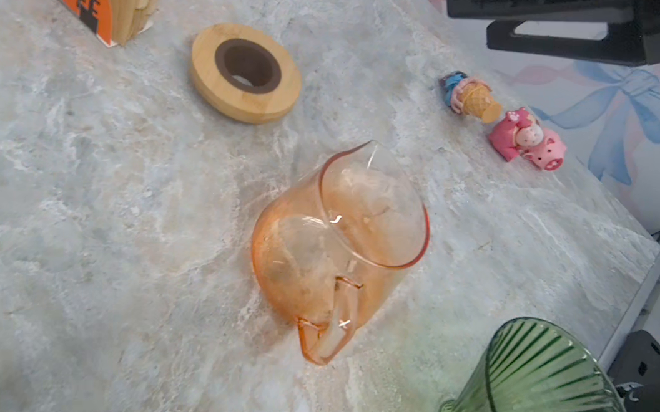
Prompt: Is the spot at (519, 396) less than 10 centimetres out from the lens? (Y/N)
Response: N.

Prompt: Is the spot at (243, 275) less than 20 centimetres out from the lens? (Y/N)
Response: N.

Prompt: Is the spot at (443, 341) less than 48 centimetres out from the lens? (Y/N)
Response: Y.

